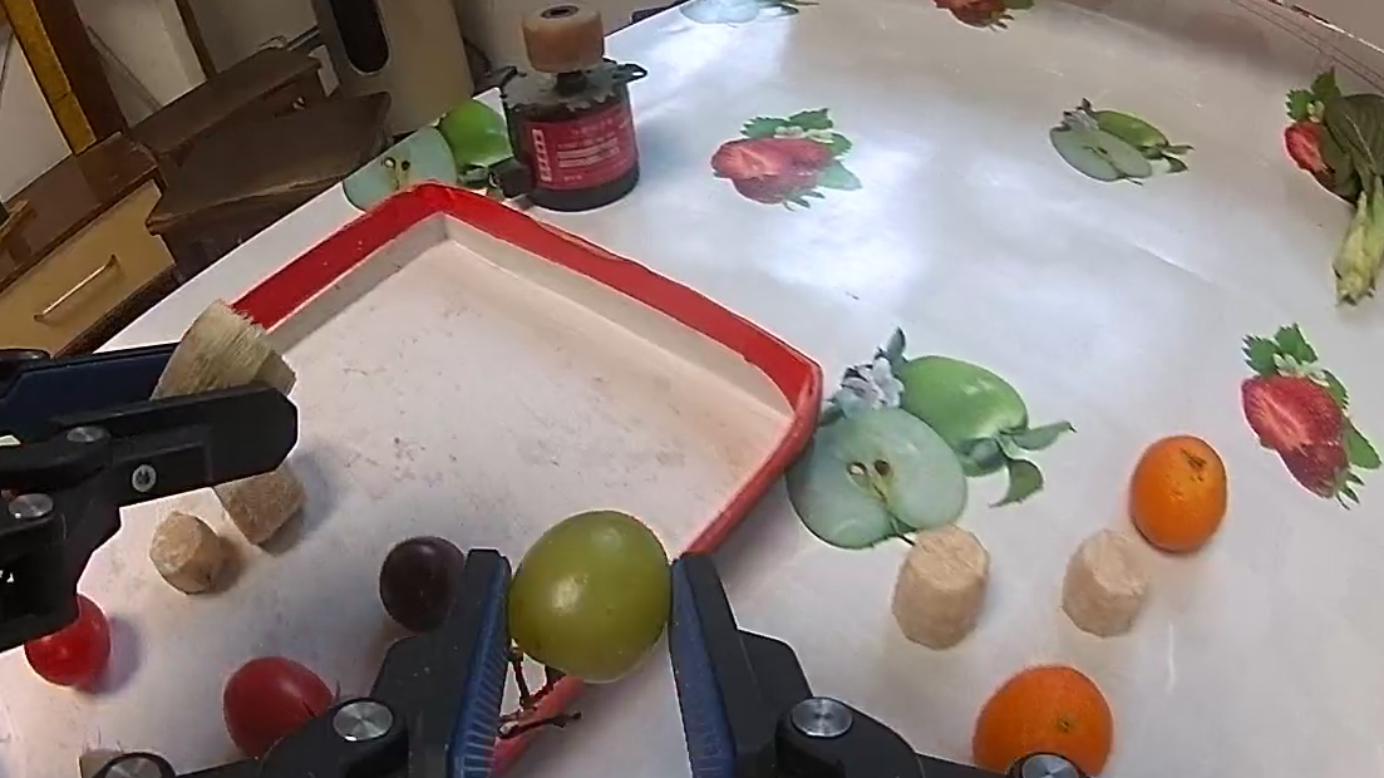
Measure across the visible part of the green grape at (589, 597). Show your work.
Physical size ≈ 2.7 cm
Opposite edges: (569, 677), (612, 510)
Size in the image = √((612 - 569)² + (677 - 510)²) = 172 px
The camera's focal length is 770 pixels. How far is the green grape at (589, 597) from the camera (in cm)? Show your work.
Distance from the camera = focal length × physical size / size in the image = 770 × 2.7 / 172 = 12.1 cm
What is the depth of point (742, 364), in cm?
25.2
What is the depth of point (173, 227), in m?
1.06
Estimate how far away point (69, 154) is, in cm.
169.3
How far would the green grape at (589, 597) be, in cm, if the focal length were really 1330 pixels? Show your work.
Distance from the camera = focal length × physical size / size in the image = 1330 × 2.7 / 172 = 20.9 cm
